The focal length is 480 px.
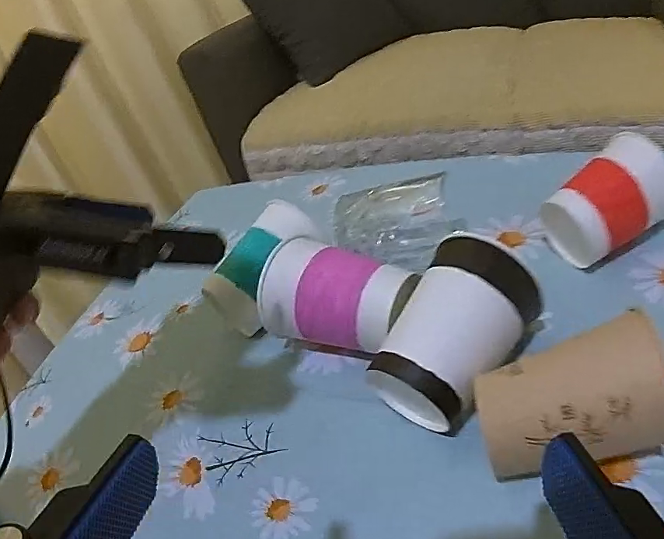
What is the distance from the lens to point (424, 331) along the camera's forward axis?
0.234 metres

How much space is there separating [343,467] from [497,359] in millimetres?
103

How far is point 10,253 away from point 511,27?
3.968 ft

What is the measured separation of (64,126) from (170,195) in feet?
1.150

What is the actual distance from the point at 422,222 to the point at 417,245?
0.053 feet

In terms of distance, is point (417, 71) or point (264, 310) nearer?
point (264, 310)

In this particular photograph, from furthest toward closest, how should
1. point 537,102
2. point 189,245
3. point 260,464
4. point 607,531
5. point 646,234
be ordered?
1. point 537,102
2. point 646,234
3. point 260,464
4. point 189,245
5. point 607,531

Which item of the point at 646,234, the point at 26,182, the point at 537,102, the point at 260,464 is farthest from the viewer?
the point at 26,182

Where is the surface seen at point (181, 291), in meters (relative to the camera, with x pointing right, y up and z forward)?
(-0.152, -0.021, 0.467)

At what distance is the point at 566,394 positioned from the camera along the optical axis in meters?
0.177

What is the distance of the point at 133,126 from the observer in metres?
1.052

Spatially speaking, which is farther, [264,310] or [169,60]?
[169,60]

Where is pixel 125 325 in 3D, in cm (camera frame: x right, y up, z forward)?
(-21.3, -5.5, 45.8)

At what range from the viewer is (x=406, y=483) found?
229mm

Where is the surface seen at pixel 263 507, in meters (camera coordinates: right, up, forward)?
(-0.040, -0.134, 0.245)

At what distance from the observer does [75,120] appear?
0.910m

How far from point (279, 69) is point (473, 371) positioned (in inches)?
39.35

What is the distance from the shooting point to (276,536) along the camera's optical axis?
8.92 inches

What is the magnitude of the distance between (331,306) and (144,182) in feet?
3.134

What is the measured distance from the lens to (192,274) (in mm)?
487

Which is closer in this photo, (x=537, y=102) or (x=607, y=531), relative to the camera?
(x=607, y=531)

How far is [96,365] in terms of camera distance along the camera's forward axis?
420 mm

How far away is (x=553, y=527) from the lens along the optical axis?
0.590 feet
